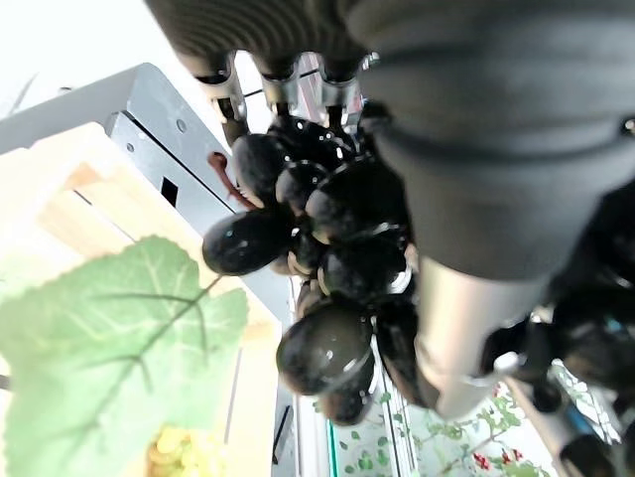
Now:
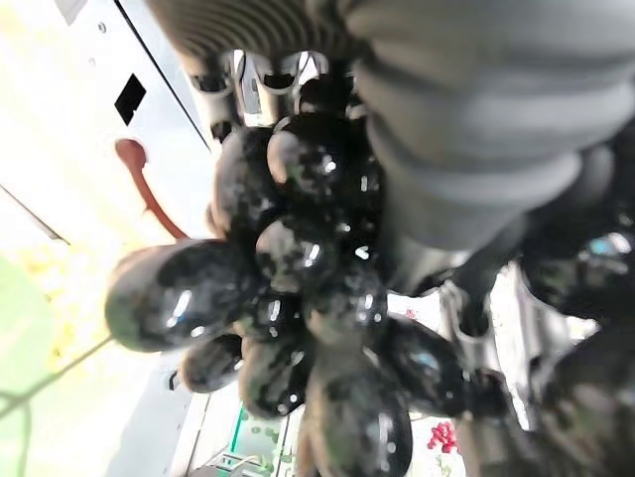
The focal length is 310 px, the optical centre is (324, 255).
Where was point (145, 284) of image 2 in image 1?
moved
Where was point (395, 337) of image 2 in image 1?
on the gripper
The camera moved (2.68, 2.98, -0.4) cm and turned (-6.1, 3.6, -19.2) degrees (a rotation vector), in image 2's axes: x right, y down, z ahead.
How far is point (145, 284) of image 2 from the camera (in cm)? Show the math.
In image 1: it moved, so can't triangulate
Depth by eye ≈ 5.6 cm
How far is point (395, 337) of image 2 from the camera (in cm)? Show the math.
In image 1: it moves with the camera, so can't triangulate
Depth by eye ≈ 7.2 cm
